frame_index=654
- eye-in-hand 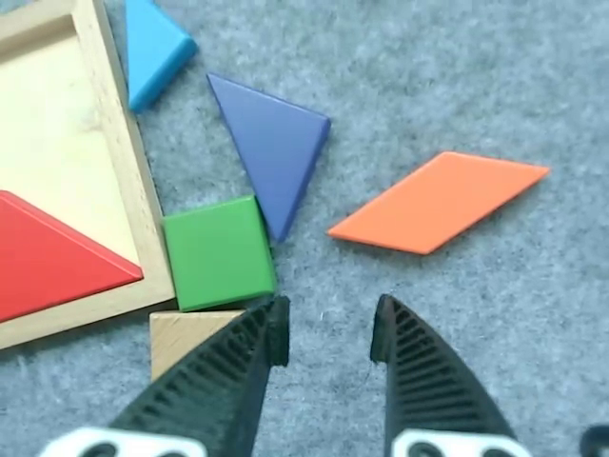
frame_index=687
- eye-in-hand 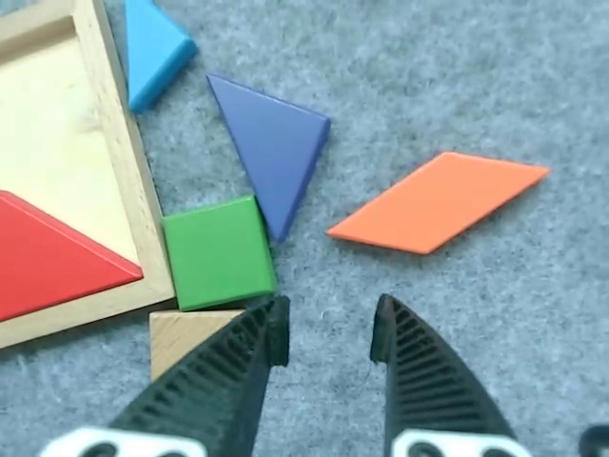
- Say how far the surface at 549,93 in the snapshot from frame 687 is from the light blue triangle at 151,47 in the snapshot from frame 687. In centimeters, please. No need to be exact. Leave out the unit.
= 15
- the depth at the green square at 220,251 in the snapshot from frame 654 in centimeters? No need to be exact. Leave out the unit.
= 16
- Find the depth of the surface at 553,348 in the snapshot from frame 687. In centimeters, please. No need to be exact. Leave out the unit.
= 15
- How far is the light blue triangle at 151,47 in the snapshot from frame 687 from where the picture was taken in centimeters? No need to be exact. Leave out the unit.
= 16
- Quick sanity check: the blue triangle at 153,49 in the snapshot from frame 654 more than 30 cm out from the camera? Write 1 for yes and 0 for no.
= 0
